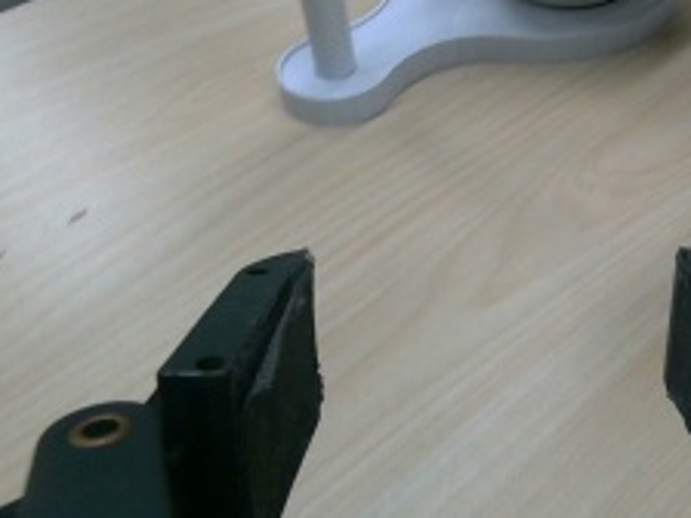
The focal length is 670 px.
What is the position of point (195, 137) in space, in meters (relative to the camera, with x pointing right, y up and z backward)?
(-0.069, 0.057, -0.327)

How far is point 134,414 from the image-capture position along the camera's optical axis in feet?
0.233

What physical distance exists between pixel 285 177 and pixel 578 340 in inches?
5.73

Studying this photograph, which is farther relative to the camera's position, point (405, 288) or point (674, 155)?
point (674, 155)

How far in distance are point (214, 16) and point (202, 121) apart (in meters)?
0.099

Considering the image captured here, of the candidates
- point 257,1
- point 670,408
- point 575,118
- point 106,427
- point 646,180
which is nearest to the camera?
point 106,427

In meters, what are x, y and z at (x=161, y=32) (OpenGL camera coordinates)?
(-0.102, 0.129, -0.395)

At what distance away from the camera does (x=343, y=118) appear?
31.5cm

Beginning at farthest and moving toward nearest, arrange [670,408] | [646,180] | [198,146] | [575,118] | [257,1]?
[257,1], [198,146], [575,118], [646,180], [670,408]

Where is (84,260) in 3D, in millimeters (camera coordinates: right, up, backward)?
(-102, 0, -283)

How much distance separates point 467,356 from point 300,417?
0.143 meters

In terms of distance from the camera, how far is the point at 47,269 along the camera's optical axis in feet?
0.928

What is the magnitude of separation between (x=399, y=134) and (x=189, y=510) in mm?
253

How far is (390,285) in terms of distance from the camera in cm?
25.2

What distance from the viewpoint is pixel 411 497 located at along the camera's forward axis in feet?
0.652

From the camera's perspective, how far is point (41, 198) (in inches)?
12.31

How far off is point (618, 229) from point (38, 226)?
0.240m

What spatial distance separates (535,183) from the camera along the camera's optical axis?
0.275 m

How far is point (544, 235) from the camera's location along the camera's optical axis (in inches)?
10.09

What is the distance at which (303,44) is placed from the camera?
1.124 feet

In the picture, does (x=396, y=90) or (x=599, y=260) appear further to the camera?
(x=396, y=90)

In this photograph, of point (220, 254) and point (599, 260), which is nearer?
point (599, 260)

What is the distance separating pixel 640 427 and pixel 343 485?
0.307 feet
